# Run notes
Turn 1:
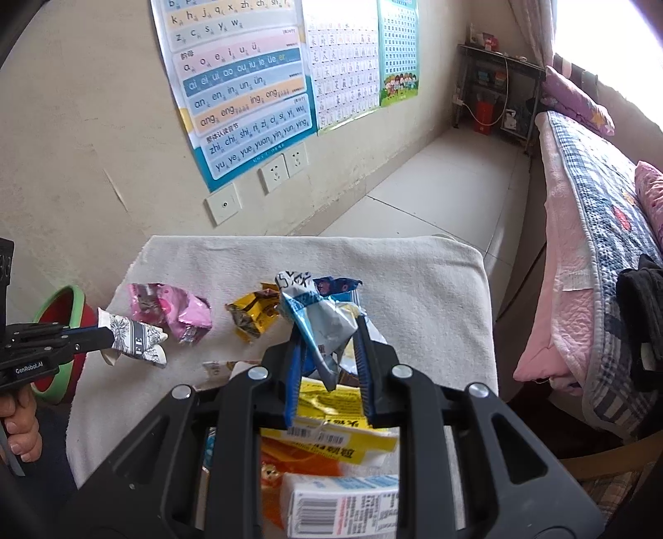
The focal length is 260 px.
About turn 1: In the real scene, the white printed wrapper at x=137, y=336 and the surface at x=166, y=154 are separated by 43cm, point to point.
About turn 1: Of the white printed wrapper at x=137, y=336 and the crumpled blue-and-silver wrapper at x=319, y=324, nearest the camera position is the crumpled blue-and-silver wrapper.
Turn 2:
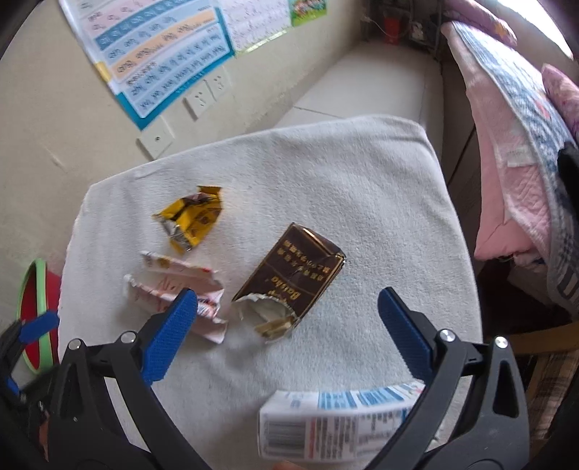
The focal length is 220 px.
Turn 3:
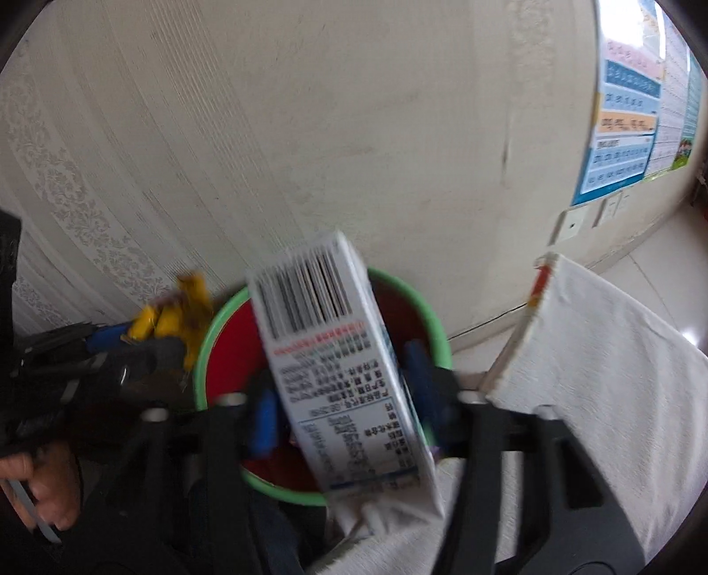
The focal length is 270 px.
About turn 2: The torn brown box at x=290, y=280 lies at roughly 16cm from the camera.
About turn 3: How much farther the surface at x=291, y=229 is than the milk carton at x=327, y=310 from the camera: 20cm.
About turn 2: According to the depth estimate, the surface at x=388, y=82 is 102cm from the camera.
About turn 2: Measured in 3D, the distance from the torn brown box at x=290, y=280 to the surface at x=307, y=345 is 5cm.
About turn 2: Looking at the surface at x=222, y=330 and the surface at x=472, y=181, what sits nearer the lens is the surface at x=222, y=330.
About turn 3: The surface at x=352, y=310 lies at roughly 8cm from the camera.
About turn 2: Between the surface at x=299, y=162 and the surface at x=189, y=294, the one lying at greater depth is the surface at x=299, y=162.
